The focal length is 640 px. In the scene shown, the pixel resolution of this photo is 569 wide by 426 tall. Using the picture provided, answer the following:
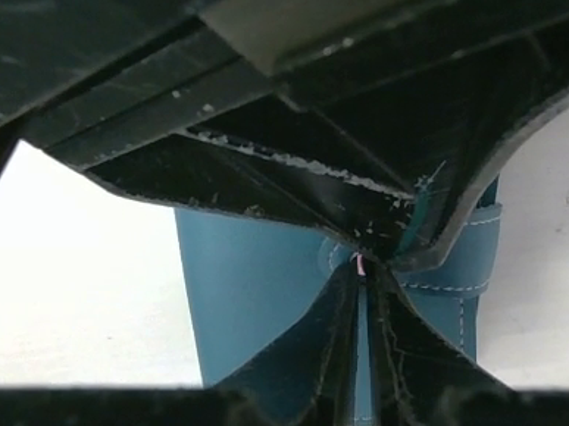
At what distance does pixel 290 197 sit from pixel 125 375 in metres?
0.113

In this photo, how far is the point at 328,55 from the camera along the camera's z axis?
0.043 meters

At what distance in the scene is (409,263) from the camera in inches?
4.81

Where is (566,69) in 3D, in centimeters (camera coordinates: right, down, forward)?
(2.5, -1.3, 5.4)

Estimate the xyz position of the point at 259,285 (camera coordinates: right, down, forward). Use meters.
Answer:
(-0.006, 0.018, 0.158)

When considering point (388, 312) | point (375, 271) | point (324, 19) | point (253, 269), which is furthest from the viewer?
point (253, 269)

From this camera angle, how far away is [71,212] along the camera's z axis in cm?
17.1

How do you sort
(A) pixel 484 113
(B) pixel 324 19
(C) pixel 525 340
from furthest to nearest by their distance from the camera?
(C) pixel 525 340 → (A) pixel 484 113 → (B) pixel 324 19

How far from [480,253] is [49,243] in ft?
0.365

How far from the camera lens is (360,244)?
122 mm

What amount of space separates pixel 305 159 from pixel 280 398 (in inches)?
1.28

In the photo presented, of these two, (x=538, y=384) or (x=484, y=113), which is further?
(x=538, y=384)

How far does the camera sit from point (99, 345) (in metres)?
0.192

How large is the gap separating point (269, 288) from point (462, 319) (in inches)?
1.88

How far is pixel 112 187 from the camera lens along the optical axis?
90mm

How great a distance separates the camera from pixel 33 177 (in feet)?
0.546

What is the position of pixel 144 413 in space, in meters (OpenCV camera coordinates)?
(-0.007, 0.011, 0.035)

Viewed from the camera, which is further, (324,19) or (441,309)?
(441,309)

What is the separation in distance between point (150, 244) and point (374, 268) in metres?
0.069

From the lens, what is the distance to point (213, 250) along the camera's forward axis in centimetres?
15.6

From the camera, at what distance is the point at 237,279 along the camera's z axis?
0.158 metres

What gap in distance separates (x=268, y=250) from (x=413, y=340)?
66 millimetres

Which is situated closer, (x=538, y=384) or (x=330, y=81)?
(x=330, y=81)
